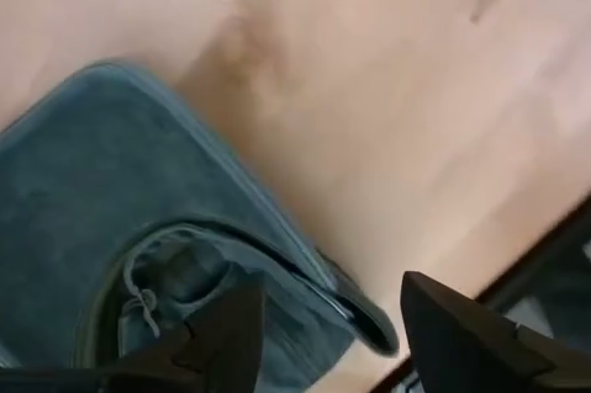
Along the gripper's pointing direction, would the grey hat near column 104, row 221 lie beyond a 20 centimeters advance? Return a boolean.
False
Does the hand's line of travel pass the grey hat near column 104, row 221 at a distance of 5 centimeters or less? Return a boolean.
False
